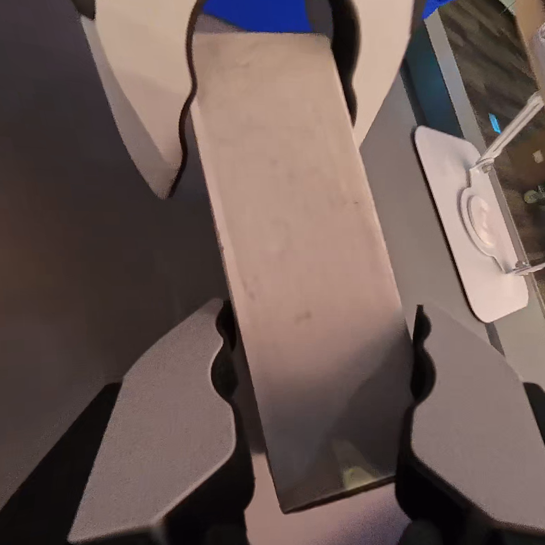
Q1. Point column 29, row 170 and point column 385, row 467: distance? Give it in cm.
A1. Roughly 19.1 centimetres.

Q2. depth check: point column 385, row 467 vs point column 29, row 170, which is farther
A2. Point column 29, row 170.

Q3. Please tell me the depth of point column 527, row 415 as seen from the camera. Give it in cm.
A3. Roughly 7.1 centimetres.

Q4. Where along the depth axis is point column 519, row 234, counting from the camera? Give it in cm.
A4. Roughly 250.2 centimetres.

Q5. Which is at less depth: point column 344, row 161 or point column 470, row 352?
A5. Point column 470, row 352.

Q6. Estimate the camera's range to point column 465, row 423. Give it in cm.
A6. Roughly 7.1 centimetres.

